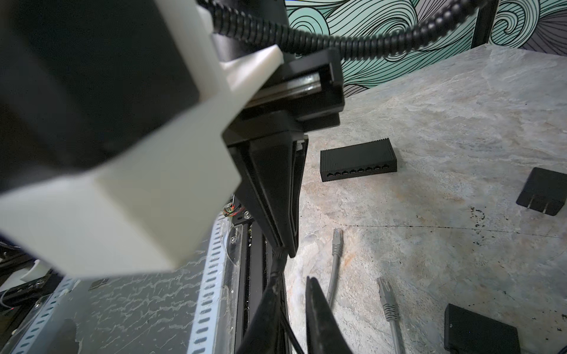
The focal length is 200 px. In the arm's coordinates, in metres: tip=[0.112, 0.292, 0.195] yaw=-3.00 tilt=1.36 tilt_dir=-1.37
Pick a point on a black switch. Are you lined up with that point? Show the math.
Black switch: pixel (357, 156)
Spot straight below the gripper: (289, 287)
Gap right in the picture ≈ 0.094 m
Gap up in the picture ≈ 0.284 m
Picture right, in the arm's axes = (cos(yaw), sin(yaw)) = (cos(-3.00), sin(-3.00)) = (-0.990, -0.141)
Picture up, in the arm's axes = (-sin(yaw), cos(yaw)) = (0.141, -0.990)
Move = gap right × picture right + gap up × picture up = 0.094 × (-0.990, -0.141) + 0.284 × (0.141, -0.990) = (-0.053, -0.294) m
Target = tip + move = (0.112, 0.292) + (-0.053, -0.294) = (0.059, -0.002) m
Distance to move = √((-0.053)² + (-0.294)²) = 0.299 m
Lined up (within 0.02 m)? 0.299 ≥ 0.02, so no
